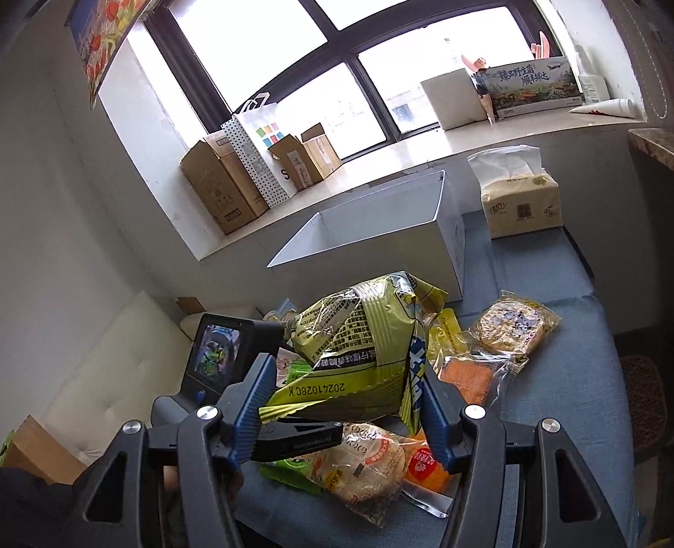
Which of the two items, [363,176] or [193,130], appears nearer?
[363,176]

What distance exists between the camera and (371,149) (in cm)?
104.0

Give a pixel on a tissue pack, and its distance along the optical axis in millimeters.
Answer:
[520, 203], 342 millimeters

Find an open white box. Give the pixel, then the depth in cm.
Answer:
(380, 252), 34.0 cm

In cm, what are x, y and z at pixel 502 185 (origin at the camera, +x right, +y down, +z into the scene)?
(26.3, -14.5, 36.2)

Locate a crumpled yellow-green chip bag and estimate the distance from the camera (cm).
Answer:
(362, 337), 10.0 cm

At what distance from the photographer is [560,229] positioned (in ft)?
1.068

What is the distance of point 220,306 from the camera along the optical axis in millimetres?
1156

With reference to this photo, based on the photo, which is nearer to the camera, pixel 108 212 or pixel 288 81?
pixel 288 81

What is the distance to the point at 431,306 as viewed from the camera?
11.9cm

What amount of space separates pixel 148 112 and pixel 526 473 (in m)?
1.415

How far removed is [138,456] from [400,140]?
3.748ft

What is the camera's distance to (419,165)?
505mm

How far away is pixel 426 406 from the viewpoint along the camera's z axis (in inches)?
3.26

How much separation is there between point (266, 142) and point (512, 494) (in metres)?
1.145

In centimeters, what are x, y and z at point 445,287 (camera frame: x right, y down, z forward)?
(13.9, 1.7, 33.4)

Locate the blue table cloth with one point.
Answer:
(567, 381)

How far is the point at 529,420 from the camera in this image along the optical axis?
0.167 metres

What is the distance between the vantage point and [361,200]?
0.529 meters

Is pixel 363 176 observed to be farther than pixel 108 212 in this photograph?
No

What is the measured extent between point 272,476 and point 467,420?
26.9cm
